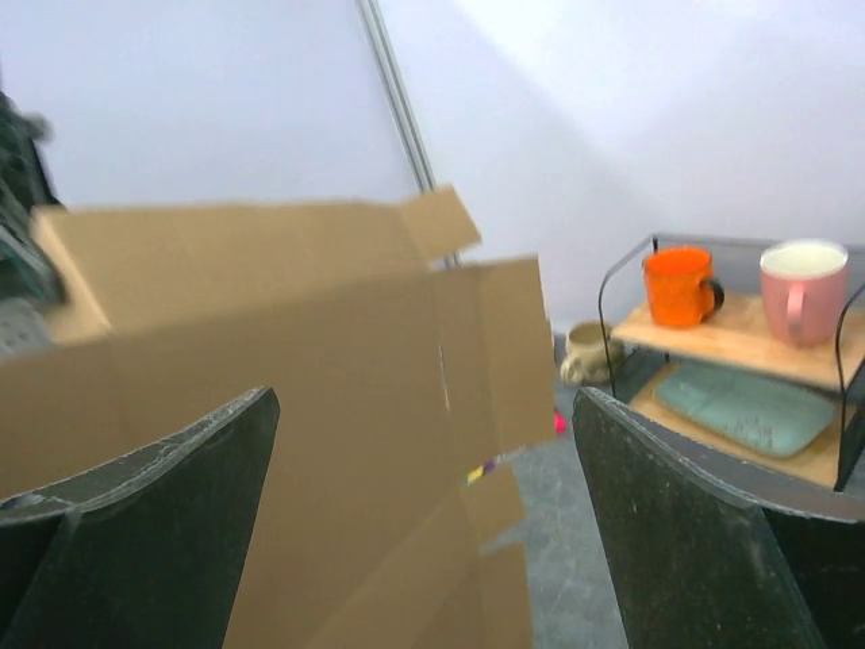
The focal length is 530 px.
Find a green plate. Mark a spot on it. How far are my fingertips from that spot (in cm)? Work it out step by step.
Where the fingertips would meet: pixel (423, 399), depth ≈ 14.9 cm
Green plate: pixel (771, 415), depth ≈ 72.4 cm
Ahead = object depth - fingertip depth = 72.4 - 14.9 = 57.5 cm
Right of the fingertips ≈ 47.4 cm
Down from the fingertips ≈ 10.3 cm
Straight-line distance = √(ahead² + right² + down²) = √(57.5² + 47.4² + 10.3²) = 75.2 cm
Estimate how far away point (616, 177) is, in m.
0.849
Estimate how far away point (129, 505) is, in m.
0.077
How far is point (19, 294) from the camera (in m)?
0.219
